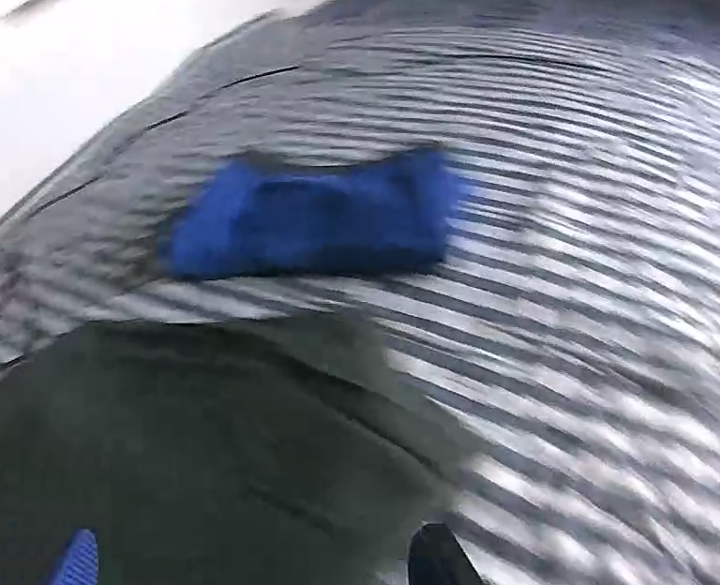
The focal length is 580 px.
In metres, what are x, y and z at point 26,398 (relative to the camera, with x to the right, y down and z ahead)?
(-0.181, 0.055, 0.274)

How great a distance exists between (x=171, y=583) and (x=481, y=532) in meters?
0.14

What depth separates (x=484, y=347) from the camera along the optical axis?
331 millimetres

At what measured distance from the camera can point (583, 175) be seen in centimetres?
44.1

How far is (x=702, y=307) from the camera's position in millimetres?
325

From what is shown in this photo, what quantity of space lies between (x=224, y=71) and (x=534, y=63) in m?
0.40

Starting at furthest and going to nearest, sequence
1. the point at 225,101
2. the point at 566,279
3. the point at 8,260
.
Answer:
the point at 225,101
the point at 8,260
the point at 566,279

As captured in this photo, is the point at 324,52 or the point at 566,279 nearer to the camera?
the point at 566,279

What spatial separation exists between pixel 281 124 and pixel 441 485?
0.43 metres

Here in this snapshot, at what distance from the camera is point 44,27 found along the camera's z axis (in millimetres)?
565

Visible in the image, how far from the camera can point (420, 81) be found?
2.021ft

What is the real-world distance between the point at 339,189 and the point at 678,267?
0.818ft

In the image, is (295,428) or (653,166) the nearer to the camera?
(295,428)

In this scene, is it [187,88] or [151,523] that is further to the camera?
[187,88]

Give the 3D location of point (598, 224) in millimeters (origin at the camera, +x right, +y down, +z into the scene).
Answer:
(175, -53, 396)

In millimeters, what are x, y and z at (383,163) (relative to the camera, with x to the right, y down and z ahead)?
(20, -98, 435)

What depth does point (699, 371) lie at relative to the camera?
292mm

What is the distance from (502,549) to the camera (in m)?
0.24

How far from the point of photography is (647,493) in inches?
9.75

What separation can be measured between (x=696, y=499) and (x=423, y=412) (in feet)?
0.50

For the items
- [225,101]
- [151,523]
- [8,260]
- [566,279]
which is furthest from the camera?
[225,101]

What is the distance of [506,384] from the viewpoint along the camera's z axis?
309 mm

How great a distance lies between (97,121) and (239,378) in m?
0.56
